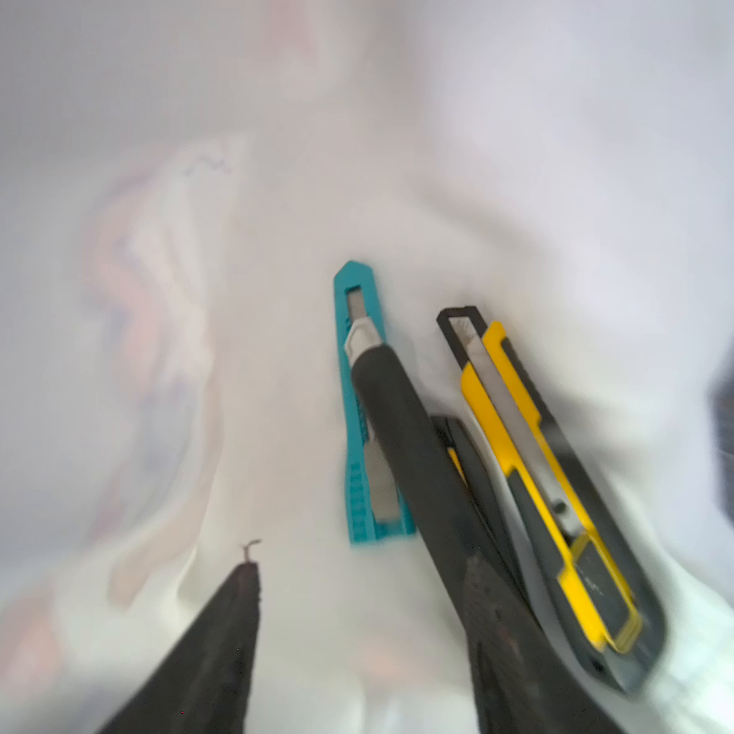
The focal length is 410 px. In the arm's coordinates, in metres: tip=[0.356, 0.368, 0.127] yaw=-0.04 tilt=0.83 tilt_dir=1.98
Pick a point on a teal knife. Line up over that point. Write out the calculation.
Teal knife: pixel (356, 508)
Spot straight below the gripper: (442, 545)
Gap right in the picture ≈ -0.046 m
Gap up in the picture ≈ 0.010 m
Picture right, in the arm's axes = (cos(yaw), sin(yaw)) = (cos(-0.04), sin(-0.04)) = (0.999, -0.040)
Picture up, in the arm's axes = (-sin(yaw), cos(yaw)) = (0.040, 0.999)
Move = gap right × picture right + gap up × picture up = -0.046 × (0.999, -0.040) + 0.010 × (0.040, 0.999) = (-0.046, 0.012) m
New position = tip + move = (0.356, 0.368) + (-0.046, 0.012) = (0.310, 0.380) m
Length of the move = √((-0.046)² + 0.012²) = 0.048 m
Already lined up (within 0.02 m)? 0.048 ≥ 0.02, so no
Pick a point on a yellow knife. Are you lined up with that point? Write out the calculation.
Yellow knife: pixel (524, 457)
Spot straight below the gripper: (442, 545)
Gap right in the picture ≈ 0.032 m
Gap up in the picture ≈ 0.032 m
Picture right, in the arm's axes = (cos(yaw), sin(yaw)) = (cos(-0.04), sin(-0.04)) = (0.999, -0.040)
Picture up, in the arm's axes = (-sin(yaw), cos(yaw)) = (0.040, 0.999)
Move = gap right × picture right + gap up × picture up = 0.032 × (0.999, -0.040) + 0.032 × (0.040, 0.999) = (0.033, 0.031) m
New position = tip + move = (0.356, 0.368) + (0.033, 0.031) = (0.389, 0.399) m
Length of the move = √(0.033² + 0.031²) = 0.045 m
Lined up (within 0.02 m)? 0.045 ≥ 0.02, so no
